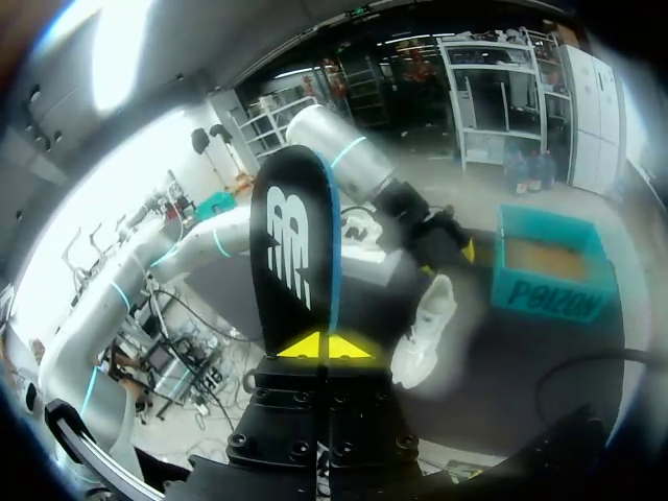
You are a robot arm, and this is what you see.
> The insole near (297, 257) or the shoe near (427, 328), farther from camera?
the shoe
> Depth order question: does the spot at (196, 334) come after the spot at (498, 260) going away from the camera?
yes
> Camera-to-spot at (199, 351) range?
1.636 metres
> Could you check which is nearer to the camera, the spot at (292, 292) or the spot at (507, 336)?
the spot at (292, 292)
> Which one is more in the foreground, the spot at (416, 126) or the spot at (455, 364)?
the spot at (455, 364)
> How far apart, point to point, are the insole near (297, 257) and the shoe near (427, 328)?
0.377 metres
